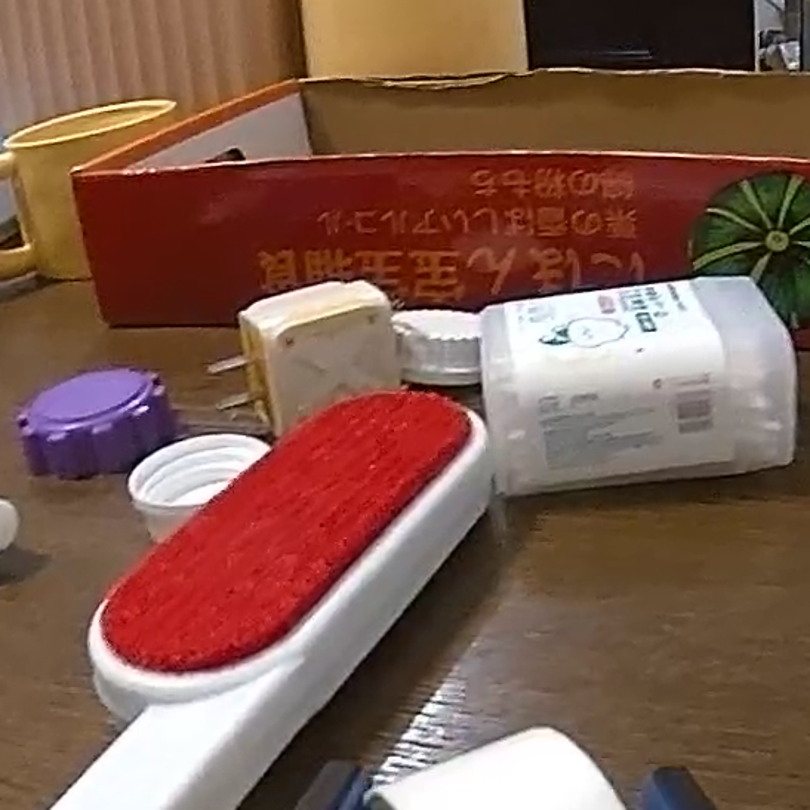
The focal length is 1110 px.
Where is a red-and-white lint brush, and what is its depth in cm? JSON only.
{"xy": [286, 612], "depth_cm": 21.6}
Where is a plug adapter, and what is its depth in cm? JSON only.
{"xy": [316, 353], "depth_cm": 33.3}
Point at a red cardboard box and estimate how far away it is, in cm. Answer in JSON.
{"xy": [486, 212], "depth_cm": 38.3}
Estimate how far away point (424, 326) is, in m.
0.369
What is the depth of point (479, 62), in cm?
61.6
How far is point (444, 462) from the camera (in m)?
0.269
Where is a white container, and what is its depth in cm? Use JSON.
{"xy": [634, 390], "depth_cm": 28.2}
